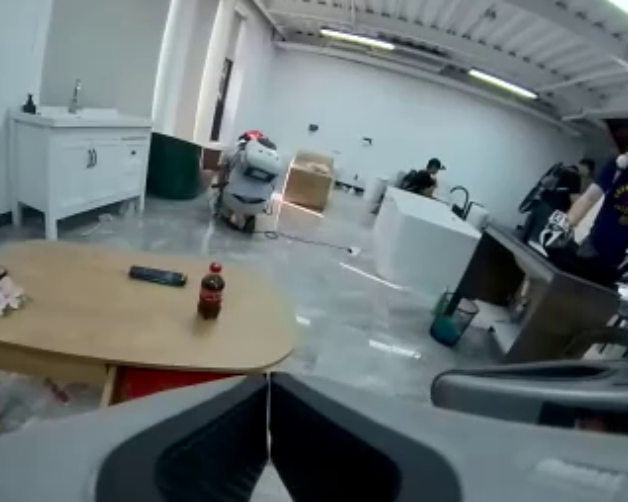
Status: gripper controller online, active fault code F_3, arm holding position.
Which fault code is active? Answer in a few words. Fault code F_3
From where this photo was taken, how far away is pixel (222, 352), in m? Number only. 0.68
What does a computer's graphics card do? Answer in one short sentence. It processes and produces the images shown on the screen.
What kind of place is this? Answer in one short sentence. It is a large indoor room with white walls and a shiny grey floor.
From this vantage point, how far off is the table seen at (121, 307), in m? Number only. 0.69
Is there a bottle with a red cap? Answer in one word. Yes
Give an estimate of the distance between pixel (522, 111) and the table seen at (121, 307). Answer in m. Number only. 6.63
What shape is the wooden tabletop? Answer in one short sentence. The wooden tabletop is an oval with rounded ends.
